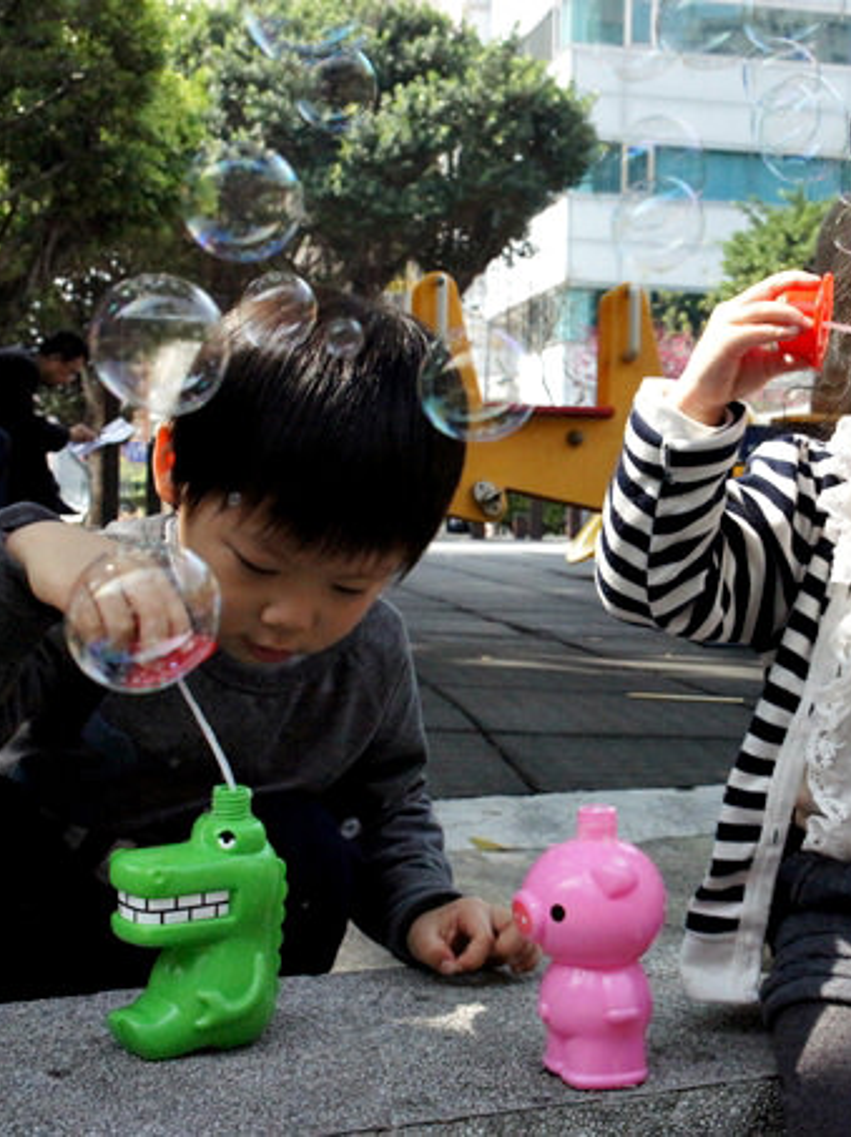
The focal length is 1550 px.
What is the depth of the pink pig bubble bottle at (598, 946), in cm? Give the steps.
Edges: (593, 803), (593, 1090)
Real span: about 26.5 cm
Span in pixels = 1090 - 803 = 287 px
Distance = focal length * real span / span in pixels = 1550 * 26.5 / 287 = 143.1 cm
